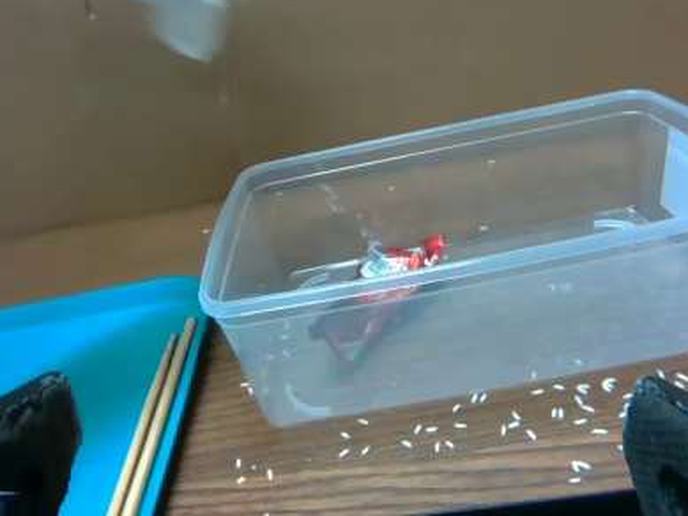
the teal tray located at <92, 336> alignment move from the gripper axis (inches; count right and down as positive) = (-8.1, 8.7)
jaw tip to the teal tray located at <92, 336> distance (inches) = 16.6
